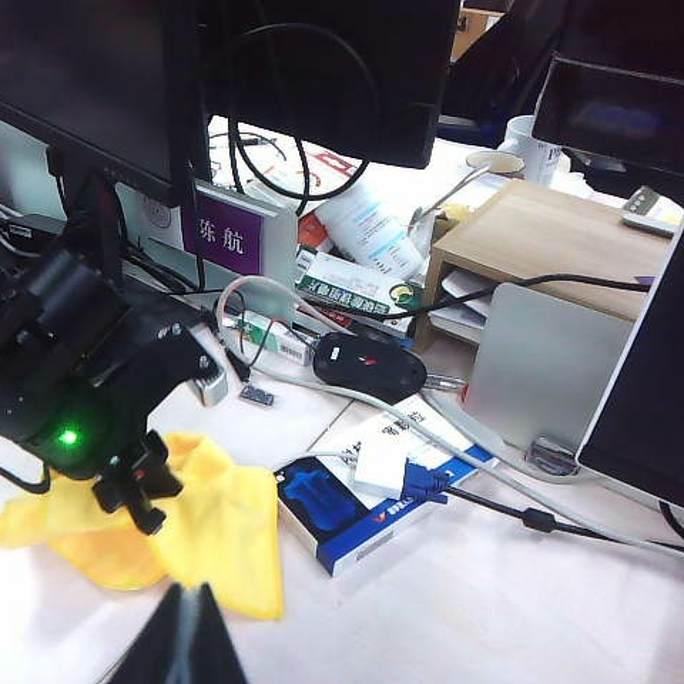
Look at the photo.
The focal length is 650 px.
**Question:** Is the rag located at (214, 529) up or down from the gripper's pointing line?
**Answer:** Down.

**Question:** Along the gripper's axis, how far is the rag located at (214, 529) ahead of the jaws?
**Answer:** 28.7 centimetres.

